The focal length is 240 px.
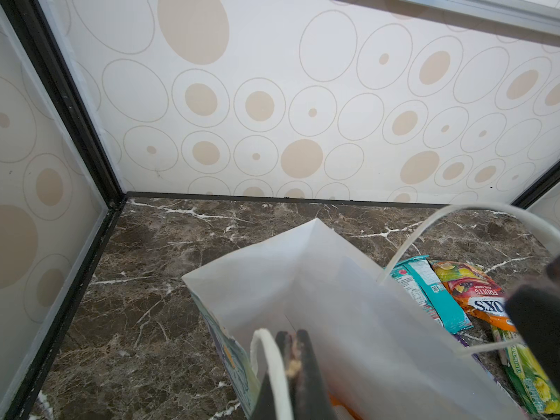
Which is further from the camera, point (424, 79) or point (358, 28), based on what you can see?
point (424, 79)

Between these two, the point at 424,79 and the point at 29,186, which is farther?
the point at 424,79

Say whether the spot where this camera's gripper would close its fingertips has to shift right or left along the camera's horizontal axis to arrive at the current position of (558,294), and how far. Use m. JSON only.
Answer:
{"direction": "right", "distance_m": 0.071}

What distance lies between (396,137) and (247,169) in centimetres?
37.0

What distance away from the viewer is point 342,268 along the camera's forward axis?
20.4cm

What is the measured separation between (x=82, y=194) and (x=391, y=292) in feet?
1.916

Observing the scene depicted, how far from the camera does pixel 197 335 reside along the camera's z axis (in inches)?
15.06

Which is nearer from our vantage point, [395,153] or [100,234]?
[100,234]

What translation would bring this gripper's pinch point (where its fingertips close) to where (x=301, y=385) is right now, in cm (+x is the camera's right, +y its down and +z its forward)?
(0.2, -0.4, -2.6)

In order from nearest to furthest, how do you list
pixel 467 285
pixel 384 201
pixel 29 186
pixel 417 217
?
pixel 29 186
pixel 467 285
pixel 417 217
pixel 384 201

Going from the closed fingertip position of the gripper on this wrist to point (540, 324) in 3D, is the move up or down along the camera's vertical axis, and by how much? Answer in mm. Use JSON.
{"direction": "up", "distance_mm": 20}

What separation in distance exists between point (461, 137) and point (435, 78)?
0.191 metres

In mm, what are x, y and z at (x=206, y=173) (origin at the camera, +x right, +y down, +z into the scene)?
(-174, -82, 572)

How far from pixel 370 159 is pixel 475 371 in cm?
51.3

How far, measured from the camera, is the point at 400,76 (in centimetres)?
45.6

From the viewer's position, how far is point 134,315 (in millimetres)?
391

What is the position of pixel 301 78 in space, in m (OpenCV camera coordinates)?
(0.042, -0.235, 0.447)

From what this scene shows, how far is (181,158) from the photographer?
541mm

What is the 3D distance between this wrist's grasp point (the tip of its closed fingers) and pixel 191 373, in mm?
335

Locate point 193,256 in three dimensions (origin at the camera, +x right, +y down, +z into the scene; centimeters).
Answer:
(-16.9, 8.5, 47.4)

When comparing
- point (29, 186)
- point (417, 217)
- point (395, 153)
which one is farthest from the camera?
point (417, 217)

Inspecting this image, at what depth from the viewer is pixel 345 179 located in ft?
2.074

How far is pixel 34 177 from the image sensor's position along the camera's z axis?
1.256 ft

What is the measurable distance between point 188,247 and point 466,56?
650 mm

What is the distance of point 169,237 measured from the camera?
494 millimetres

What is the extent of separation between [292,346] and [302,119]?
0.481m

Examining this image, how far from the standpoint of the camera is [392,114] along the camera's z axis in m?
0.515
